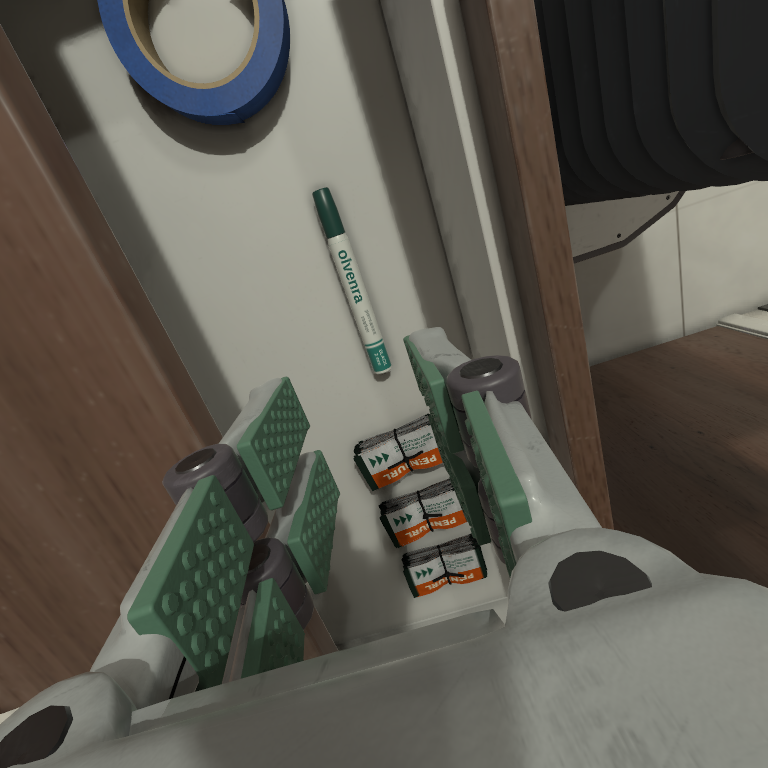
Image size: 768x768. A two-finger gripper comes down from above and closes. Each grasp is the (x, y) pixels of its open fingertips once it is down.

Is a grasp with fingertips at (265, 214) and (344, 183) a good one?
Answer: No

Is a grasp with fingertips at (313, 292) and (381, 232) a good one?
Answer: Yes

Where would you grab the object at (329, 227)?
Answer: [[332, 293], [376, 278]]

